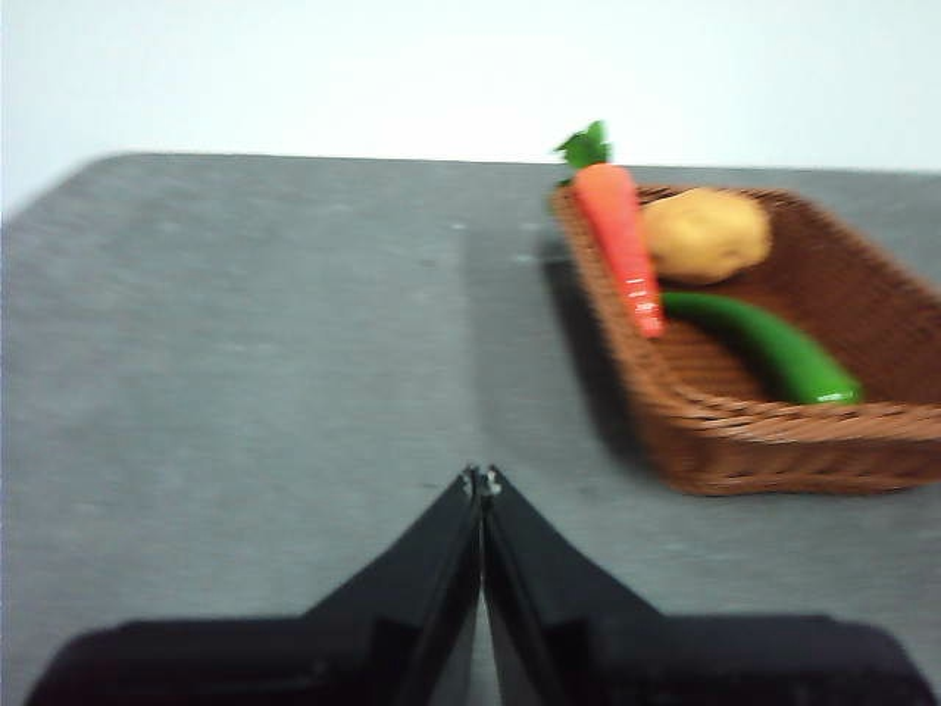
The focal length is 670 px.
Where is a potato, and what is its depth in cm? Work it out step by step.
Pixel: (703, 234)
Edges: (693, 188), (722, 279)
Size in the image = √((722 - 693)² + (279 - 188)²) = 96 px
Real size ≈ 6.5 cm
Distance = focal length × real size / size in the image = 670 × 6.5 / 96 = 45.4 cm
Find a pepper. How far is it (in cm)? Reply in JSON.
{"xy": [804, 374], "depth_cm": 32.4}
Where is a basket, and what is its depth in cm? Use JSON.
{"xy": [716, 437], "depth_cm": 25.1}
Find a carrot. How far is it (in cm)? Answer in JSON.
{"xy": [606, 191], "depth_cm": 43.9}
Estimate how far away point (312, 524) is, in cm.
27.2
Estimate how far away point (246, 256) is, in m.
0.48
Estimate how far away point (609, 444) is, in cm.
32.8
